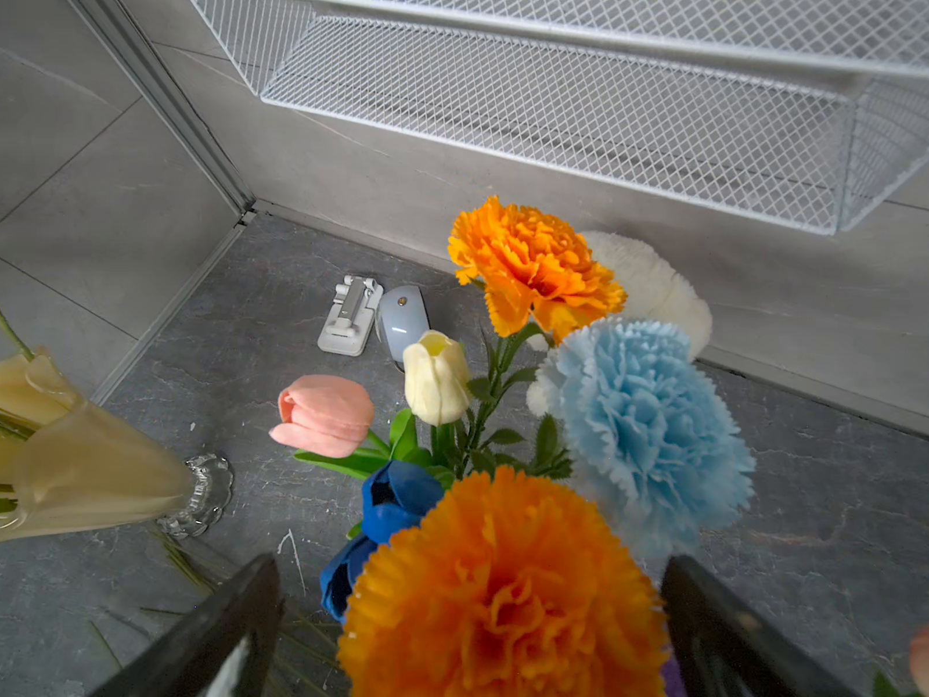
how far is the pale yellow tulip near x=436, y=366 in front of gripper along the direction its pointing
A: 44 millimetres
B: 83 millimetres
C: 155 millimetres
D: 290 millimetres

B

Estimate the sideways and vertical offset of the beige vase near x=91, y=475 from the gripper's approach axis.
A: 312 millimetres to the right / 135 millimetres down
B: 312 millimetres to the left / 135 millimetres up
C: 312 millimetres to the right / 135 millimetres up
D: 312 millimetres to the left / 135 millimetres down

D

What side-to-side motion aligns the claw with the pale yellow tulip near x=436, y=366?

20 millimetres to the left

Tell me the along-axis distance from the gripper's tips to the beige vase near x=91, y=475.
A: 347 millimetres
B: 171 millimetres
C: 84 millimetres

B

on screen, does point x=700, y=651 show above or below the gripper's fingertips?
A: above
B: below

B

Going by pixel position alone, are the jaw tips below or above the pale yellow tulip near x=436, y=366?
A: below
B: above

A

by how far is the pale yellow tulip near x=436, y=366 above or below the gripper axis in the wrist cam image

7 millimetres up

